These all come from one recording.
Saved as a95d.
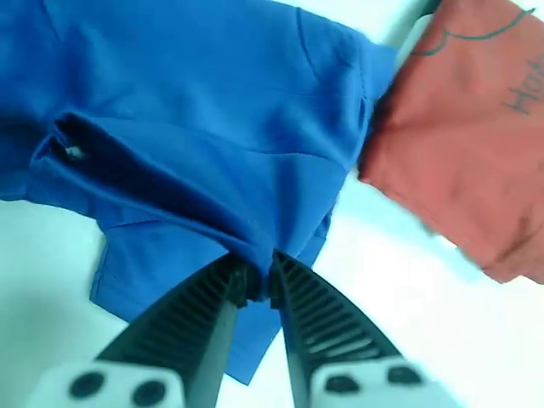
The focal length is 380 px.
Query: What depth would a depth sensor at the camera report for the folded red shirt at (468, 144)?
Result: Its depth is about 22.0 cm.
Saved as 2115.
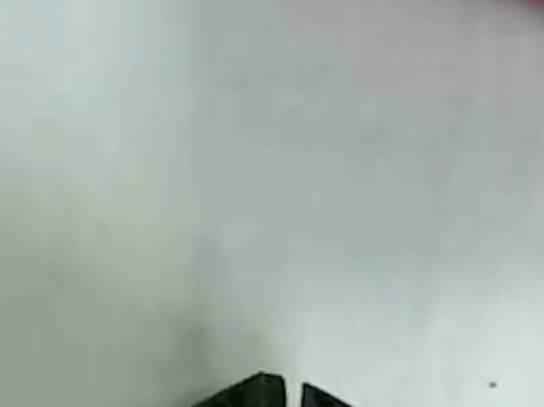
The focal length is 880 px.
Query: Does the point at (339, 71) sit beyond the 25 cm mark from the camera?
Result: No
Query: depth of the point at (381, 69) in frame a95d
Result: Around 22.2 cm.
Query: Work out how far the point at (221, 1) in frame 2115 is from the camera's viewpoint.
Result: It's about 12.8 cm away.
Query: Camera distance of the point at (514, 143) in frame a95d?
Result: Looks like 22.3 cm.
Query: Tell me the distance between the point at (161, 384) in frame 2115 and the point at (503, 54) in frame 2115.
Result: The distance is about 7.1 cm.
